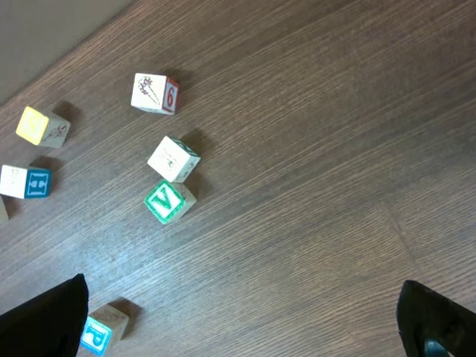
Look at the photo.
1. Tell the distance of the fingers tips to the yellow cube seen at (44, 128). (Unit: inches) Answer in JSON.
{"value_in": 11.6}
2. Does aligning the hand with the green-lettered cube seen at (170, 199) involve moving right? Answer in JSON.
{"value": false}
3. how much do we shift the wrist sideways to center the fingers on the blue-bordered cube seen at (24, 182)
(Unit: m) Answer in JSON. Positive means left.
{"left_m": 0.214}
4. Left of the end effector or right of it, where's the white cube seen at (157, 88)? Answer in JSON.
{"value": "left"}
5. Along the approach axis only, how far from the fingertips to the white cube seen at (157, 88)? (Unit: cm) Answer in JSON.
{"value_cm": 21.5}
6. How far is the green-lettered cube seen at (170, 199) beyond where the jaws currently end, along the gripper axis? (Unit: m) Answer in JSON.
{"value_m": 0.174}
